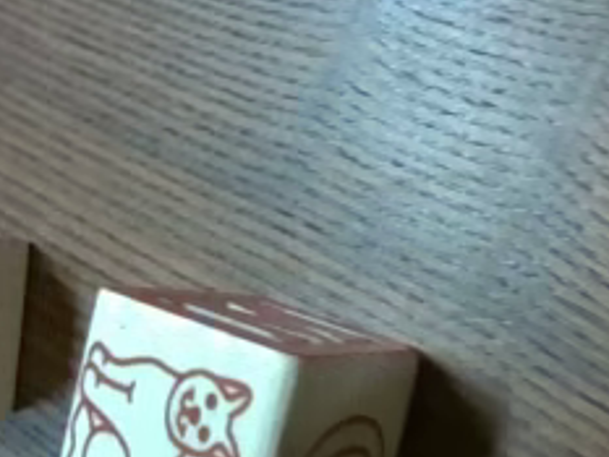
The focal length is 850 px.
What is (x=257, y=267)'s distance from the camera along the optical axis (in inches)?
5.10

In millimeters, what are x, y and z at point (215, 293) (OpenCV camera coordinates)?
(-12, 9, 125)

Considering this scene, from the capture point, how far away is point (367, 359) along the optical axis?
0.099m

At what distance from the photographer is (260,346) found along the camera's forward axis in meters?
0.090

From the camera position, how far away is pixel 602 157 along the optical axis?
0.101 metres

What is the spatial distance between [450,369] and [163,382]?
37 millimetres

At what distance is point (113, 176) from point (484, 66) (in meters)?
0.067

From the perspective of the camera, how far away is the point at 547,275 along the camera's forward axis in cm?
10.4

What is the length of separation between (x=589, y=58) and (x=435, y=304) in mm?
38

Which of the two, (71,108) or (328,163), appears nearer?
(328,163)

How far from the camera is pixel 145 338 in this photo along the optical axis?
0.324 feet

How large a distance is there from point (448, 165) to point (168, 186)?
4.9cm

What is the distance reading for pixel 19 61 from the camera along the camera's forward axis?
0.543ft

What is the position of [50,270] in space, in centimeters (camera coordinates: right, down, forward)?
(-4.2, 0.7, 15.5)

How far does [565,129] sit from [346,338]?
3.8cm

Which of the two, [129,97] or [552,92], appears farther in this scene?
[129,97]

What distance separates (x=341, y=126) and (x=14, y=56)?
0.073m

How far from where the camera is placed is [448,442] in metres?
0.109

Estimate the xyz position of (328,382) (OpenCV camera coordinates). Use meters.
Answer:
(0.003, 0.017, 0.093)

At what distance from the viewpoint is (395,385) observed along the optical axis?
0.348 ft

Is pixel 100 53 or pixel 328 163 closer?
pixel 328 163
